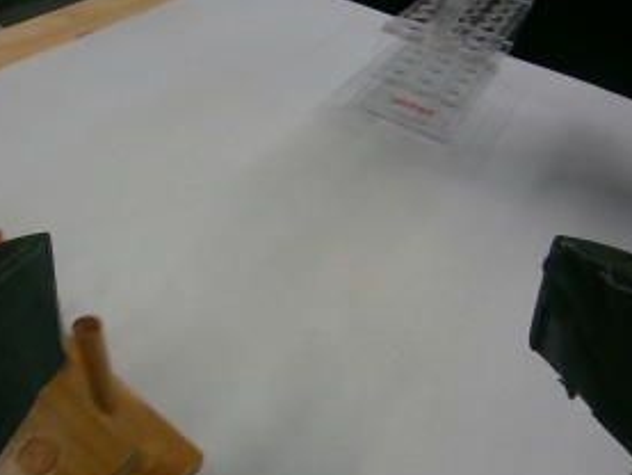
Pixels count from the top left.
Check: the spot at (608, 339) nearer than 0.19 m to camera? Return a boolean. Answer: true
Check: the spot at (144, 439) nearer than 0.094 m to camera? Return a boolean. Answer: false
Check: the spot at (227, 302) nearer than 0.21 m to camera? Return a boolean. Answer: false
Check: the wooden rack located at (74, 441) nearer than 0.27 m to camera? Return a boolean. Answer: true
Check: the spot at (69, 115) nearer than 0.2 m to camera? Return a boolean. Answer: false
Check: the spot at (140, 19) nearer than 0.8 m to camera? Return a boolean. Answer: true
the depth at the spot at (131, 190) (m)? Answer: 0.313 m
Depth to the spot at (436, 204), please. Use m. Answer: 0.361 m
